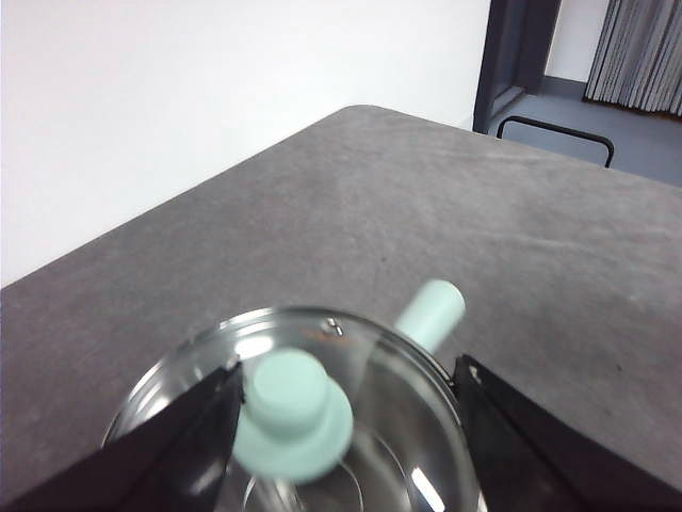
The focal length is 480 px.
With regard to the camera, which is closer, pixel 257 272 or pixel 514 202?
pixel 257 272

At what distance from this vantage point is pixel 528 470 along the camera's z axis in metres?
0.080

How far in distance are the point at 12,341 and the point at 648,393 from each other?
557mm

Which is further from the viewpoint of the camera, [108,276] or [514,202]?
[514,202]

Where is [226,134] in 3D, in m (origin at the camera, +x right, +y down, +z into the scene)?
(-0.171, -0.170, 0.677)

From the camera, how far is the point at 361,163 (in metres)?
0.715

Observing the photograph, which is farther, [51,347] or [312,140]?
[312,140]

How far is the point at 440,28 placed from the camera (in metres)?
1.089

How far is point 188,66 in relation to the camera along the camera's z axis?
1.920 feet

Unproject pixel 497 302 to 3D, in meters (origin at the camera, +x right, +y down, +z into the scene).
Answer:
(0.149, 0.046, 0.490)

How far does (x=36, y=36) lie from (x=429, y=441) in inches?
18.99

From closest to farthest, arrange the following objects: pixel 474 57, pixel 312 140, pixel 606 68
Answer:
pixel 312 140 < pixel 474 57 < pixel 606 68

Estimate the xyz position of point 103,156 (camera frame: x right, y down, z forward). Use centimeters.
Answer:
(-27.2, -11.1, 53.9)

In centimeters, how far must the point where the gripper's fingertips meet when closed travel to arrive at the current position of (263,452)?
7.9

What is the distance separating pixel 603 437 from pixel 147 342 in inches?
15.29

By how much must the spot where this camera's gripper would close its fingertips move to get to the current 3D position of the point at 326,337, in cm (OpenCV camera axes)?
(-1.2, 1.7, 13.0)

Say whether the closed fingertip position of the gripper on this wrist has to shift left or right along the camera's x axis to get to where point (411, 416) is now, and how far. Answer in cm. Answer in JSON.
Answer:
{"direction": "right", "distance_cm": 3.1}

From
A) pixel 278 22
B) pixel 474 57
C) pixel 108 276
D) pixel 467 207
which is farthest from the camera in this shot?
pixel 474 57

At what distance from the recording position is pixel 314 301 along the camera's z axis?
486mm

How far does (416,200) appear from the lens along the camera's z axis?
0.639 meters

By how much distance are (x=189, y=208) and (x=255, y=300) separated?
0.651ft

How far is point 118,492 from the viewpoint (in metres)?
0.071

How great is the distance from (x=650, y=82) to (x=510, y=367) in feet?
9.699

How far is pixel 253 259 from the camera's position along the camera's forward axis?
537 millimetres

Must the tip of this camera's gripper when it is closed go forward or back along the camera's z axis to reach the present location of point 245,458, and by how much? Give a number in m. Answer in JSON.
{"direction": "forward", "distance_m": 0.055}

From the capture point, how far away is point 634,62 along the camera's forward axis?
2721 millimetres

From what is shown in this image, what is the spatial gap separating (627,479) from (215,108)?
0.653 m
